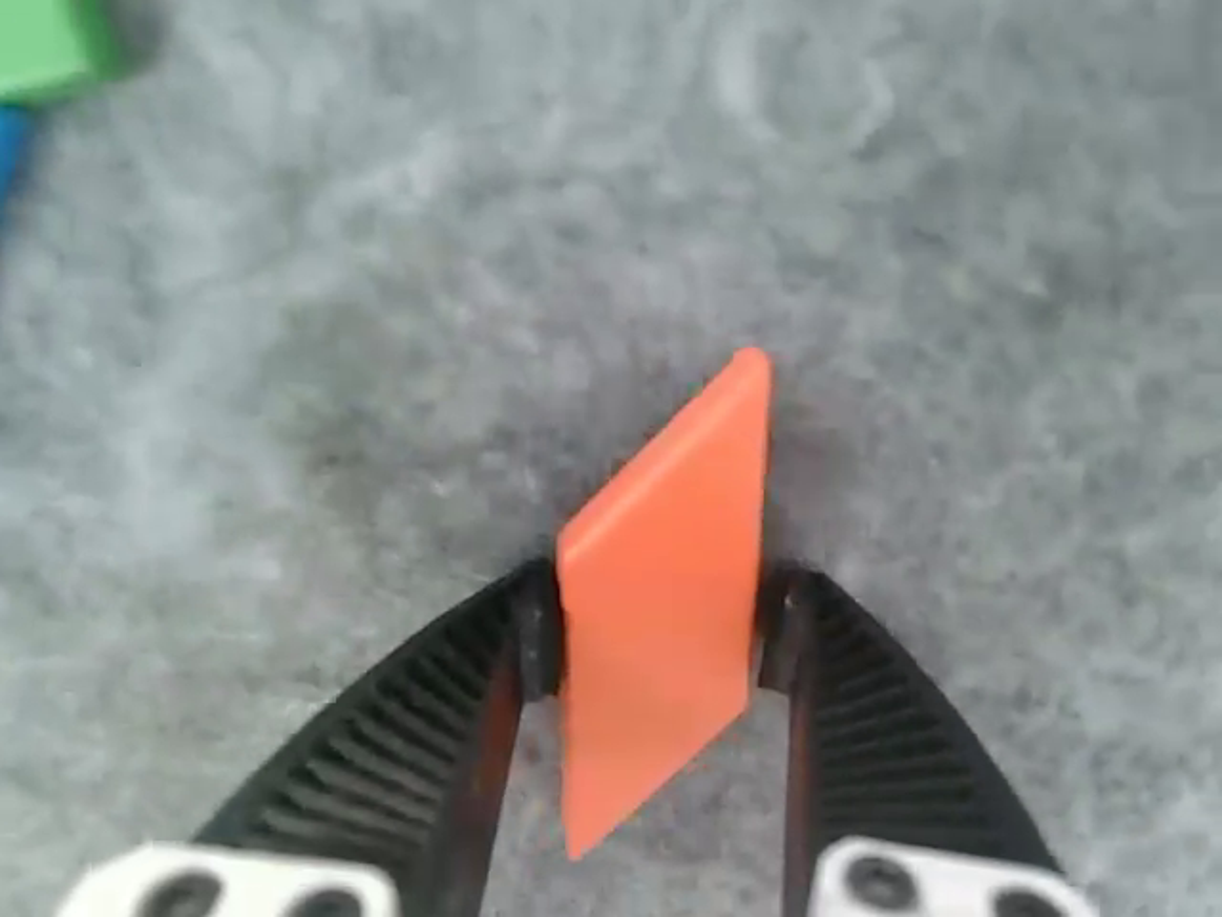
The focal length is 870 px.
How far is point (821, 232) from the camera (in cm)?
10.7
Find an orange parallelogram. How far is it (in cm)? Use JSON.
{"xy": [665, 574], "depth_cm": 11.1}
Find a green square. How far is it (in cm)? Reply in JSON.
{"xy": [48, 48], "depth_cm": 8.8}
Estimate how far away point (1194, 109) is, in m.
0.106
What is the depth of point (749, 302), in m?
0.109
